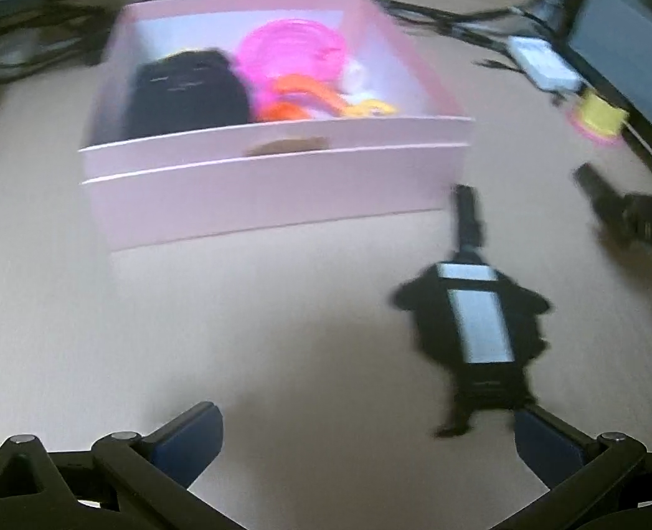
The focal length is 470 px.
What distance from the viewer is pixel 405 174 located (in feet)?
0.82

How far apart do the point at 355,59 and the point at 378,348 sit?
261 mm

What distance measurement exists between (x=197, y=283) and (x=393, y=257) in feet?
0.34

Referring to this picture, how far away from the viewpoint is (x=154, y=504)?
0.224ft

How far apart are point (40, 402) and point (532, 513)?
0.20m

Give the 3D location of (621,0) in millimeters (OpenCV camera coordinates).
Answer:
(284, -272, 340)

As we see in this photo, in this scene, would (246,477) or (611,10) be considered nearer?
(246,477)

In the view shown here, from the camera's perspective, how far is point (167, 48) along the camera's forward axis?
333 mm

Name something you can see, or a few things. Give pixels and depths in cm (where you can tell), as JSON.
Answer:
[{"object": "pink cardboard box", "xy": [273, 176], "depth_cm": 22.6}, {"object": "black-and-silver elongated gadget", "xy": [474, 320], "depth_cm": 22.8}, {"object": "bright pink ring-shaped toy", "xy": [291, 52]}]

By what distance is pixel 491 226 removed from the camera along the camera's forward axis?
0.909 feet

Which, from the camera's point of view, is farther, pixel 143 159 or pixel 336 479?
pixel 143 159

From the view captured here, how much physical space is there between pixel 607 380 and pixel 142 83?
283mm

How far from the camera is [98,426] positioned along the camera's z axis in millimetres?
177

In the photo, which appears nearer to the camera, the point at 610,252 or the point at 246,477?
the point at 246,477

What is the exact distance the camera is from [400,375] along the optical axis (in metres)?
0.21

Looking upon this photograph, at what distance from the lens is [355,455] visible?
0.598 feet

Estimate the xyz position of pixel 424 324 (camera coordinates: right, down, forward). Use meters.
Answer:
(0.048, 0.029, 0.224)

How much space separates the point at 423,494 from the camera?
0.568 ft
